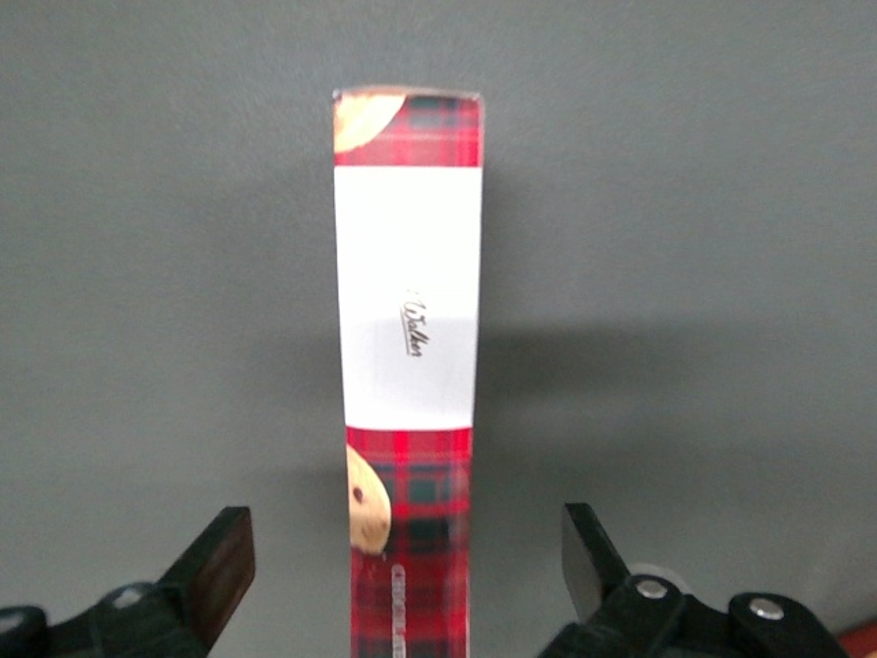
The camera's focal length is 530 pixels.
The distance from the fingertips to the long plaid red cookie box at (x=407, y=357) is 5 centimeters.
